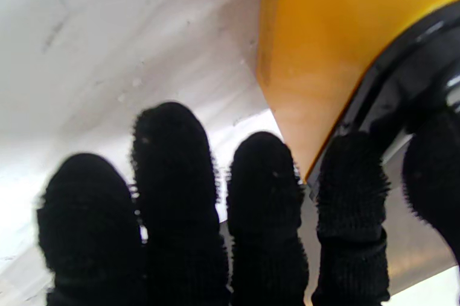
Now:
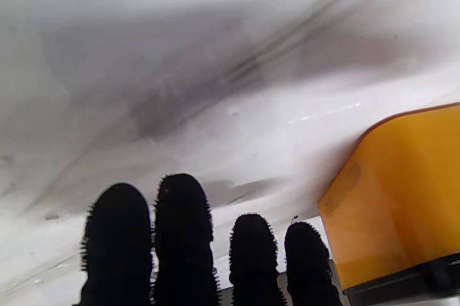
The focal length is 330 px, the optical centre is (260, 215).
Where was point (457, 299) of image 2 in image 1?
out of view
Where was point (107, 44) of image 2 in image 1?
out of view
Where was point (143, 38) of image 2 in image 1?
out of view
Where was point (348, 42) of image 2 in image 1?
out of view
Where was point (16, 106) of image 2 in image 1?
out of view
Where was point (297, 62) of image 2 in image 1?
out of view
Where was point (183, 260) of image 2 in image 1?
on the gripper
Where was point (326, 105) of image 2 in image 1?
out of view
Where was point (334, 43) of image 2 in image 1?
out of view
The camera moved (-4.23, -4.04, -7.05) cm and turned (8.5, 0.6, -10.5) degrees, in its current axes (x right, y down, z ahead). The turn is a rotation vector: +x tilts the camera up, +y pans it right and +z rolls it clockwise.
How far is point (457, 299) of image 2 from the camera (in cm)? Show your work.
In image 1: out of view, so can't triangulate
Depth by eye ≈ 52.0 cm
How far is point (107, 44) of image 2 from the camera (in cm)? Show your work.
In image 1: out of view, so can't triangulate
Depth by eye ≈ 7.2 cm
